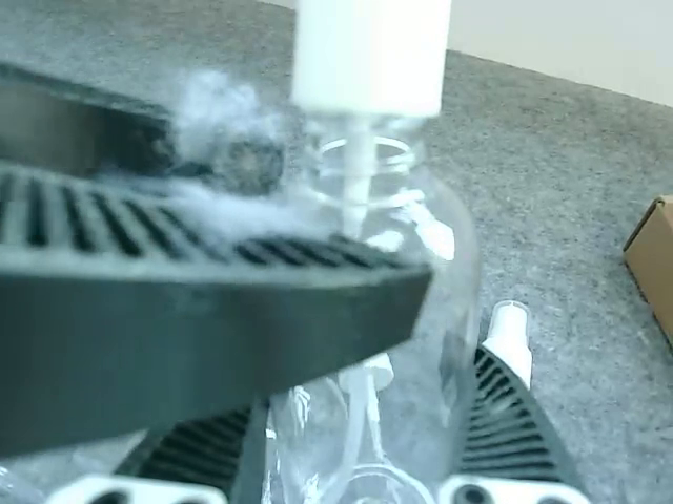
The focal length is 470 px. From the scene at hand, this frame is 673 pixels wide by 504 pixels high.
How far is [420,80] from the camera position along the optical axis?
7.8 centimetres

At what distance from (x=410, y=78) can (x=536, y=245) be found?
0.22 metres

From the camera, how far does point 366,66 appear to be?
0.241ft

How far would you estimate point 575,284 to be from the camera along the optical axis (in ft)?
0.82

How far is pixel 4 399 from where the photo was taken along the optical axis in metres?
0.04

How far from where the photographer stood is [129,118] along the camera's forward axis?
0.257 ft

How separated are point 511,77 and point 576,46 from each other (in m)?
0.05

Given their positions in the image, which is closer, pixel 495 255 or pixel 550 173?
pixel 495 255

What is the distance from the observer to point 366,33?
0.236 ft

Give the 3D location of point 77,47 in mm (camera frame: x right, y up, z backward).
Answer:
(-246, 186, -430)

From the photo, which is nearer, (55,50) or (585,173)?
(585,173)

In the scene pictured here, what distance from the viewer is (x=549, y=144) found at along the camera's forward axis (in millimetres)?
337

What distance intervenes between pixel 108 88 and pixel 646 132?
0.41m

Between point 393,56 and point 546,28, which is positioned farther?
point 546,28

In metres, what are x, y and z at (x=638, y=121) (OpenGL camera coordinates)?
(0.218, 0.099, -0.358)

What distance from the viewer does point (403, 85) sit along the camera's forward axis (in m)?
0.08

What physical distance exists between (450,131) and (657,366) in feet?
0.67

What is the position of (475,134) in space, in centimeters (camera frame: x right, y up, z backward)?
(9.2, 8.5, -34.5)

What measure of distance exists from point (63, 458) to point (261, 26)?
0.41m

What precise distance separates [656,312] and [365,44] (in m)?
0.23

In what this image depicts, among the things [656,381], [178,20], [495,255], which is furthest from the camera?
[178,20]

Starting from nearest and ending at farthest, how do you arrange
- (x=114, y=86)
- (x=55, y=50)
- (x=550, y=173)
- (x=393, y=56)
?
(x=393, y=56) < (x=550, y=173) < (x=114, y=86) < (x=55, y=50)

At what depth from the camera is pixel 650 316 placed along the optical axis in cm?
23.6
